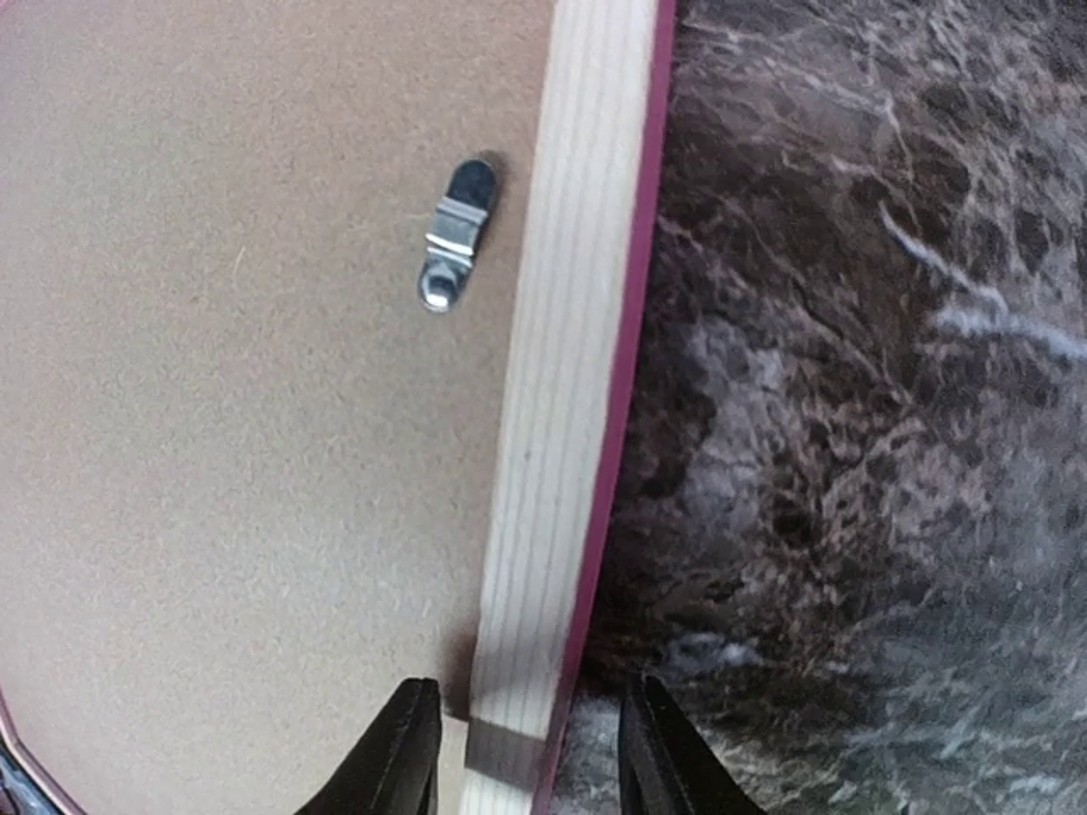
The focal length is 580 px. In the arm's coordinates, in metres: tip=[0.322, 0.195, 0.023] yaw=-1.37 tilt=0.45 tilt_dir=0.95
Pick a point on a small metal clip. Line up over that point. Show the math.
Small metal clip: at (466, 204)
Where the gripper would land: (541, 686)
Error right in the picture ≈ -0.010 m
Error up in the picture ≈ 0.085 m
Picture right, in the arm's axes = (cos(yaw), sin(yaw)) = (cos(-1.37), sin(-1.37)) = (0.199, -0.980)
Picture up, in the arm's axes = (-sin(yaw), cos(yaw)) = (0.980, 0.199)
Move = error right × picture right + error up × picture up = -0.010 × (0.199, -0.980) + 0.085 × (0.980, 0.199) = (0.081, 0.027) m
New position = tip + move = (0.322, 0.195) + (0.081, 0.027) = (0.403, 0.222) m
Length of the move = √(0.081² + 0.027²) = 0.085 m
Already lined up (within 0.02 m)? 0.085 ≥ 0.02, so no
